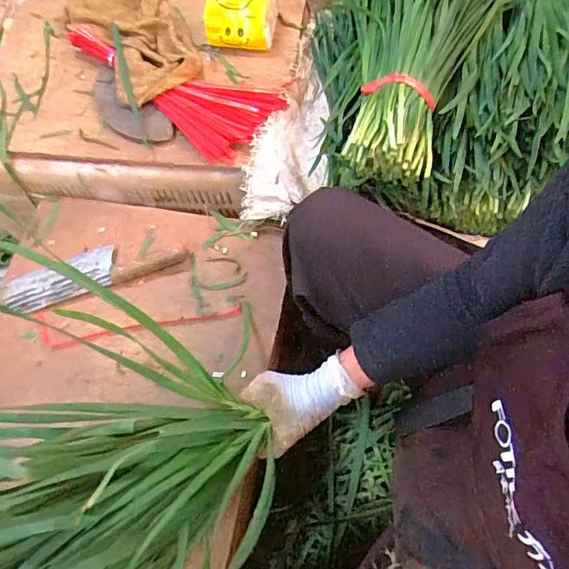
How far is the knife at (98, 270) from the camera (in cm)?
71.3
